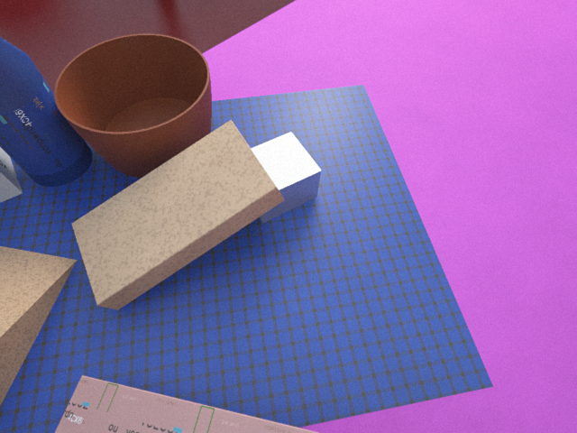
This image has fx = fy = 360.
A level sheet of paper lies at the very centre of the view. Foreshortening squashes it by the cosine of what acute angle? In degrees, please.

~31 degrees

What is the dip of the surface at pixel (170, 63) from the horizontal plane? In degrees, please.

~82 degrees

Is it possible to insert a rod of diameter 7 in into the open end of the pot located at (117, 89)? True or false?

false

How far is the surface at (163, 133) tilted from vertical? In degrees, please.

~4 degrees

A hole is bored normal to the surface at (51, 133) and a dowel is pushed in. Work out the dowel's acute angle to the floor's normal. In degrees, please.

~90 degrees

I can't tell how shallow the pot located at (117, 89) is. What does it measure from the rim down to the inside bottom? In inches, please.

~2 in

